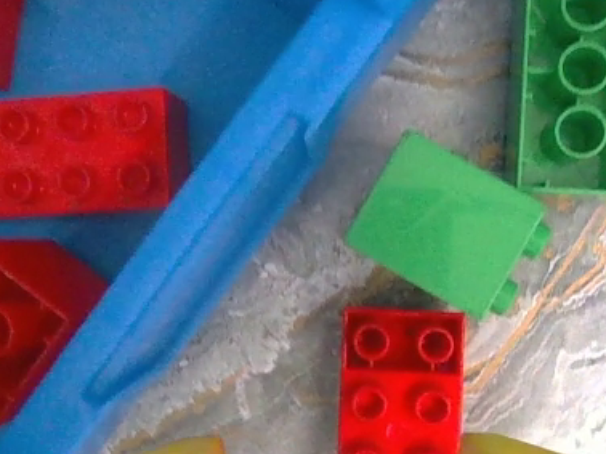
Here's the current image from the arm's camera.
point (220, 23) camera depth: 18.5 cm
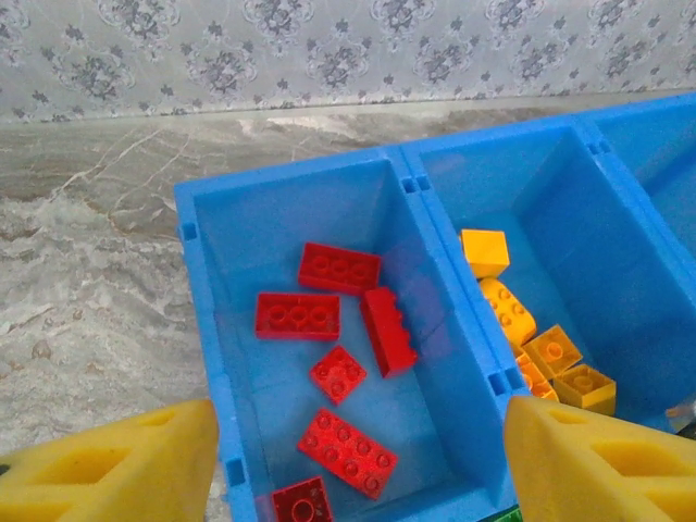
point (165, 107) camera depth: 44.3 cm
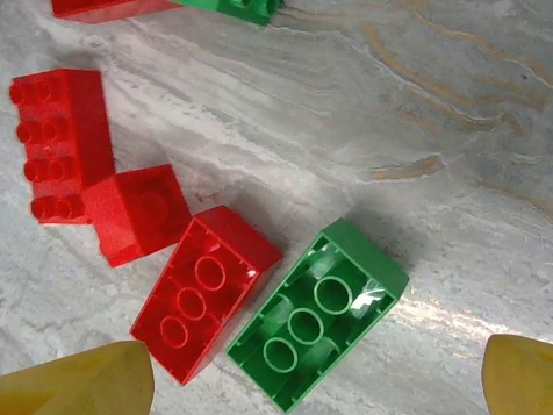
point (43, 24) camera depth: 20.9 cm
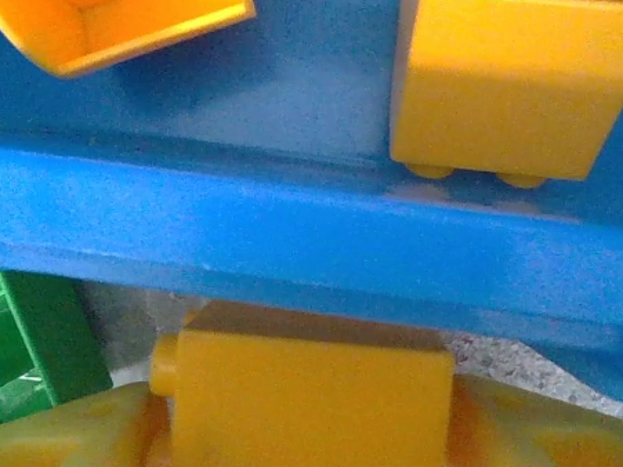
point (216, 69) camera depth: 10.0 cm
